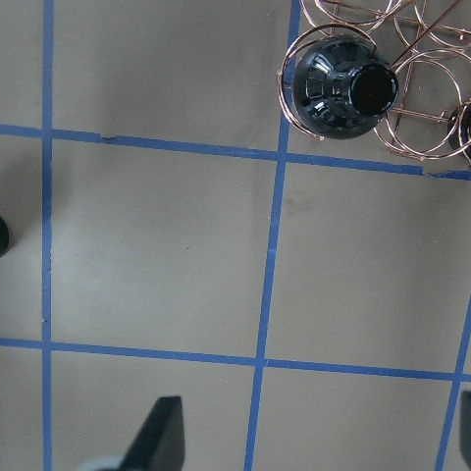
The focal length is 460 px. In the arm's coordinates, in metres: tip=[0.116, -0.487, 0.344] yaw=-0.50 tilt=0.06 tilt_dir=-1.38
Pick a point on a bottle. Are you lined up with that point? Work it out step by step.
Bottle: at (344, 88)
Spot straight below the gripper: (284, 240)
Offset right in the image ≈ 0.026 m
Offset up in the image ≈ 0.120 m
Image right, in the arm's axes = (cos(yaw), sin(yaw)) = (cos(-0.50), sin(-0.50)) = (0.878, -0.479)
Image up, in the arm's axes = (-sin(yaw), cos(yaw)) = (0.479, 0.878)
Move = offset right × image right + offset up × image up = 0.026 × (0.878, -0.479) + 0.120 × (0.479, 0.878) = (0.080, 0.093) m
Target = tip + move = (0.116, -0.487) + (0.080, 0.093) = (0.196, -0.394) m
Length of the move = √(0.080² + 0.093²) = 0.123 m
Lined up (within 0.02 m)? 0.123 ≥ 0.02, so no
